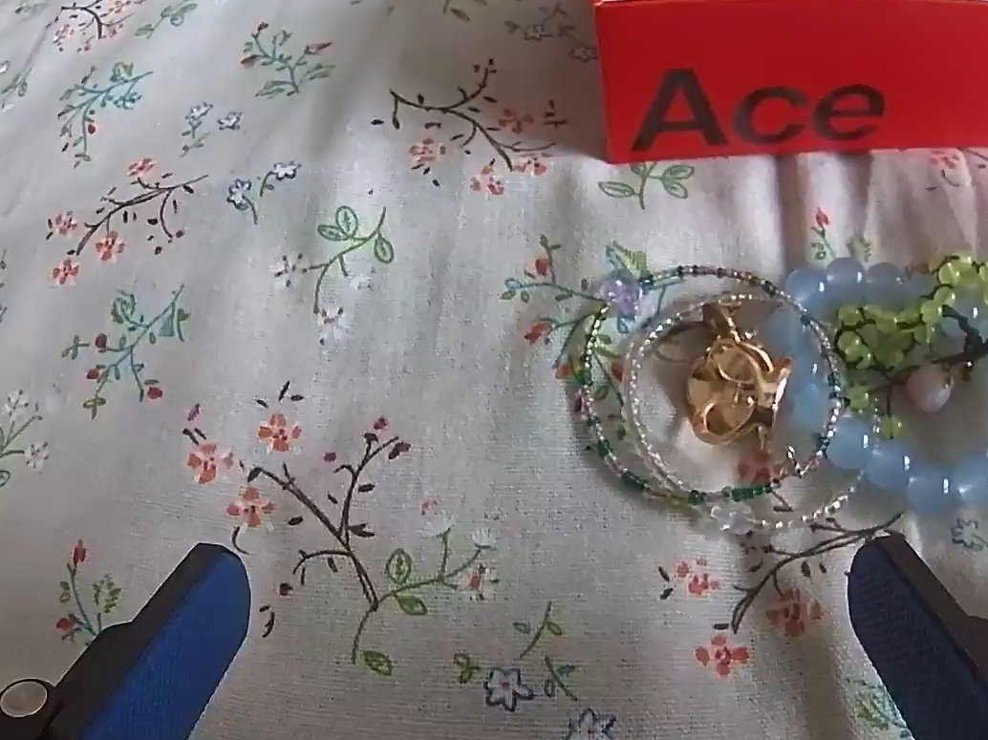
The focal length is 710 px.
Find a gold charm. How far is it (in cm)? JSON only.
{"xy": [733, 383], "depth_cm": 15.9}
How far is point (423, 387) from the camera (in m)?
0.166
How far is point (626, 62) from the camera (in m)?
0.163
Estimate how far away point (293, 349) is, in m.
0.171
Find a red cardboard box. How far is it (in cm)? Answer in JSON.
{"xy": [786, 0], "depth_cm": 14.3}
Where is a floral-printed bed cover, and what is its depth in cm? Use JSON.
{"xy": [240, 146], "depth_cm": 20.3}
